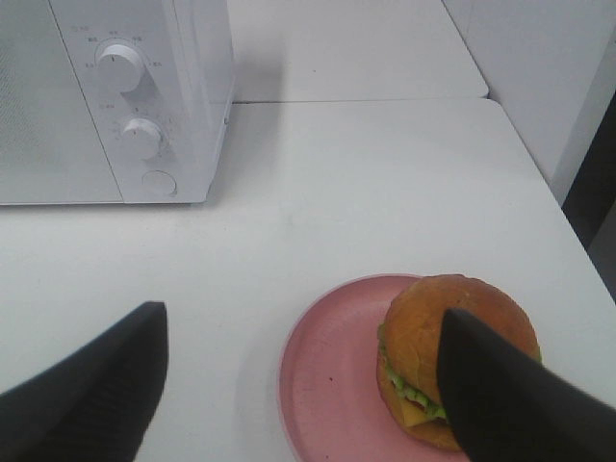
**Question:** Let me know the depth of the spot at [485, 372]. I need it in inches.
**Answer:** Close to 3.8 in.

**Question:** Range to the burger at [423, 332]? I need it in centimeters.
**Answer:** Approximately 28.1 cm.

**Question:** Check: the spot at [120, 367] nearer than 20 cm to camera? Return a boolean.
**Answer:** True

